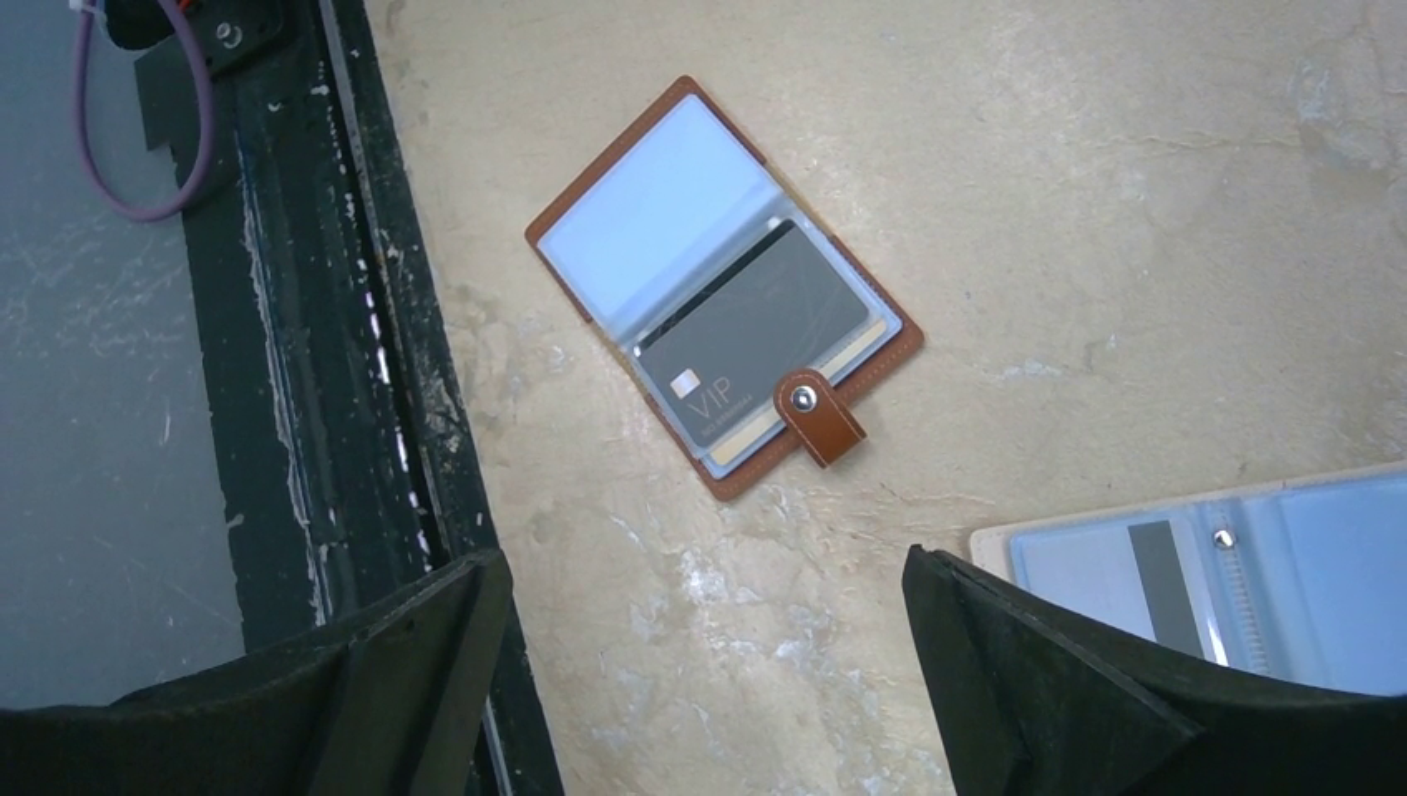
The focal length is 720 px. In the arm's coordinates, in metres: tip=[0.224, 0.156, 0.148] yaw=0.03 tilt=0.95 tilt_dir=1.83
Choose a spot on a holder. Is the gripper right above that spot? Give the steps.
Holder: at (722, 291)
Spot straight below the gripper: (820, 510)
Gap right in the picture ≈ -0.038 m
Gap up in the picture ≈ 0.089 m
Picture right, in the arm's axes = (cos(yaw), sin(yaw)) = (cos(0.03), sin(0.03)) = (1.000, 0.030)
Picture up, in the arm's axes = (-sin(yaw), cos(yaw)) = (-0.030, 1.000)
Move = gap right × picture right + gap up × picture up = -0.038 × (1.000, 0.030) + 0.089 × (-0.030, 1.000) = (-0.041, 0.088) m
Target = tip + move = (0.224, 0.156) + (-0.041, 0.088) = (0.183, 0.244) m
Length of the move = √((-0.041)² + 0.088²) = 0.097 m
Lined up (within 0.02 m)? 0.097 ≥ 0.02, so no
